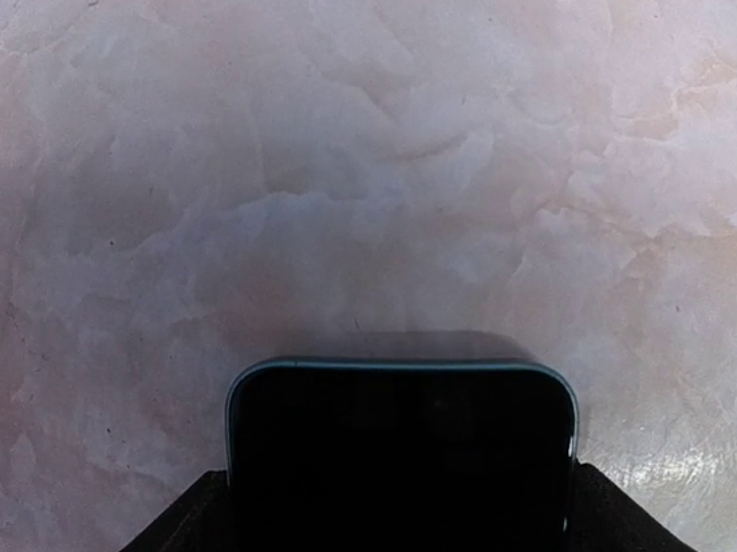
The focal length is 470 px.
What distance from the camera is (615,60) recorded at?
0.097 m

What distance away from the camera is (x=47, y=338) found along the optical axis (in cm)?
10.4

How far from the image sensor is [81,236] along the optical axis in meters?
0.104

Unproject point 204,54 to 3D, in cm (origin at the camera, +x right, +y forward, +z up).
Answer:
(-4.1, 10.3, 5.4)

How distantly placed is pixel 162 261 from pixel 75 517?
0.254ft

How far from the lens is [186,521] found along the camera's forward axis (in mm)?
74

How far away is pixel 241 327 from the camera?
10.0cm

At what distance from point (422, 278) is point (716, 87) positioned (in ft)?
0.314

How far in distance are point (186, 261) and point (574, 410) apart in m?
0.089

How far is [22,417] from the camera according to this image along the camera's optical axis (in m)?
0.103

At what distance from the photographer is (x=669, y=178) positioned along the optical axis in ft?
0.314

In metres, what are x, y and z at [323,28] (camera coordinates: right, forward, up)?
(-0.011, 0.102, 0.058)

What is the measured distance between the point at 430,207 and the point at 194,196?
53 millimetres

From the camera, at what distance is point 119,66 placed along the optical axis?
0.105 m

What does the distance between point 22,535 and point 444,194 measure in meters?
0.156

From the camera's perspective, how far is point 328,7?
0.102 m

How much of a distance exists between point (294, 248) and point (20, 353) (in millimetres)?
84

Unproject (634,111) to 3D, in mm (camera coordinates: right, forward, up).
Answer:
(64, 97, 39)
